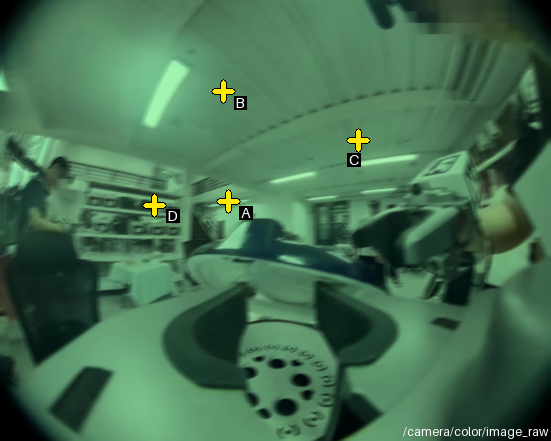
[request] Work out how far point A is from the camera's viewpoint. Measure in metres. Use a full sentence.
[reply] Along the camera's viewing axis, point A is 5.70 meters out.
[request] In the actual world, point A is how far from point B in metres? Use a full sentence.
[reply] A string stretched from point A to point B would measure 4.57 meters.
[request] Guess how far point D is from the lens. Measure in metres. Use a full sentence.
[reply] Along the camera's viewing axis, point D is 2.28 meters out.
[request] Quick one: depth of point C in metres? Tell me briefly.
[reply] The camera is separated from point C by 2.33 meters.
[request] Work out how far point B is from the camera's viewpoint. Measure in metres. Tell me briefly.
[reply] The depth at point B is 1.39 meters.
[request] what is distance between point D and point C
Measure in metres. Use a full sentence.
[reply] Measured point to point, point D and point C are 4.15 meters apart.
